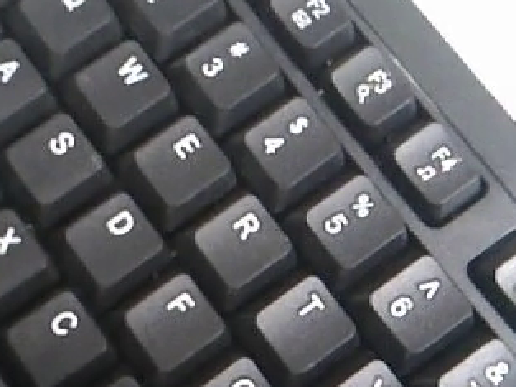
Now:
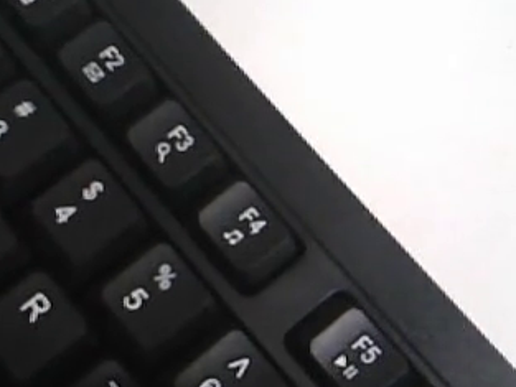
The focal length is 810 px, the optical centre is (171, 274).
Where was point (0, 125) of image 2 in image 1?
[217, 63]
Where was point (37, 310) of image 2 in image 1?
[247, 229]
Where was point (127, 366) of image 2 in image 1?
[327, 282]
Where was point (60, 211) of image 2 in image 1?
[268, 142]
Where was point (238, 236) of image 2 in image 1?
[430, 172]
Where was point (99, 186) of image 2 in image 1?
[304, 122]
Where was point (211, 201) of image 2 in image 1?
[407, 140]
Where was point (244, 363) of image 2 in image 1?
[434, 285]
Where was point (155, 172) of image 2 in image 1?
[357, 111]
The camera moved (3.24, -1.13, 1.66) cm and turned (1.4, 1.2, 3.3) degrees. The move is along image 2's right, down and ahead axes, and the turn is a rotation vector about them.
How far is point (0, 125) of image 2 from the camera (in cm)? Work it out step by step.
Same point in image 1: (217, 63)
Lens distortion: small
Without the rotation = (217, 63) rotated by (-1.4, -1.2, -3.3) degrees = (188, 82)
Disparity in x = 188 − 0 = 188 px
Pixels from centre = 188 − 171 = 17 px
Depth = (focal length × move right − pixels from centre × move ahead) ÷ disparity = (810 × 3.24 − 17 × 1.66) ÷ 188 = (2624.4 − 28.22) ÷ 188 = 2596.18 ÷ 188 = 13.8 cm
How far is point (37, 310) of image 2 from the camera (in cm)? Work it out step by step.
Same point in image 1: (247, 229)
Lens distortion: small
Without the rotation = (247, 229) rotated by (-1.4, -1.2, -3.3) degrees = (228, 245)
Disparity in x = 228 − 37 = 191 px
Pixels from centre = 228 − 171 = 57 px
Depth = (focal length × move right − pixels from centre × move ahead) ÷ disparity = (810 × 3.24 − 57 × 1.66) ÷ 191 = (2624.4 − 94.62) ÷ 191 = 2529.78 ÷ 191 = 13.2 cm
